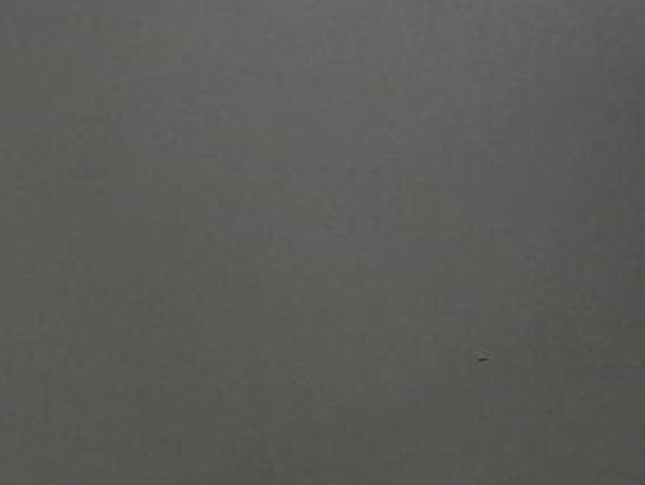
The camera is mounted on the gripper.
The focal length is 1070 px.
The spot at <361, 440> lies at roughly 415 millimetres from the camera.
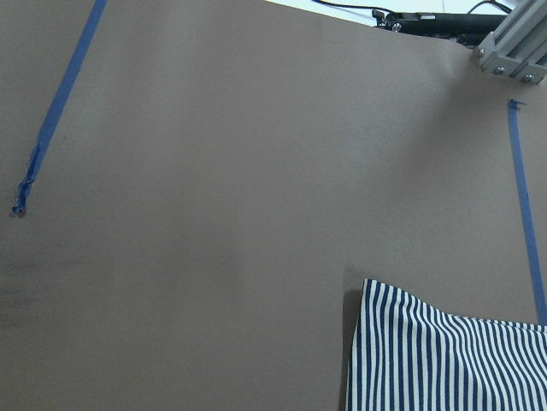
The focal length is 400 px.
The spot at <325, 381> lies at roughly 265 millimetres from the camera.
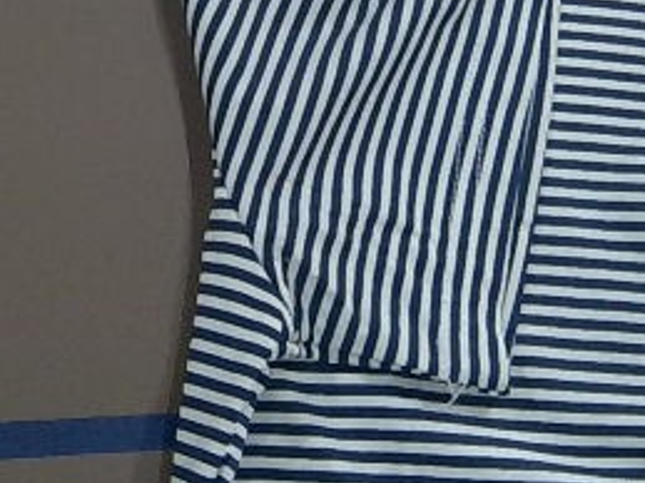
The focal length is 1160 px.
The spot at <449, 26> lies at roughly 377 millimetres from the camera.
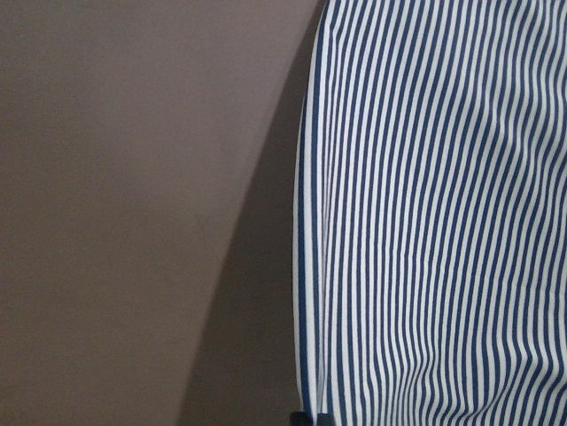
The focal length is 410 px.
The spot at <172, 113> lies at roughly 231 millimetres from the camera.
